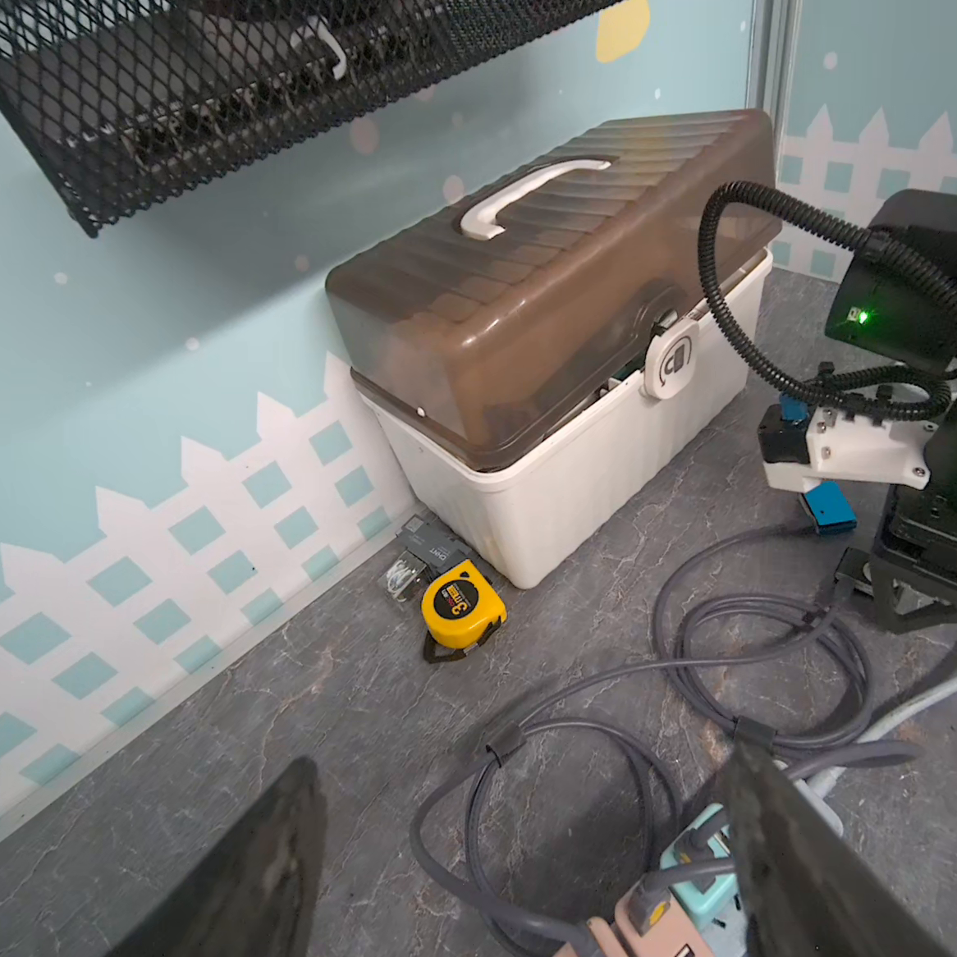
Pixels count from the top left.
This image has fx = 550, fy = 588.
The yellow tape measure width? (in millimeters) 57 mm
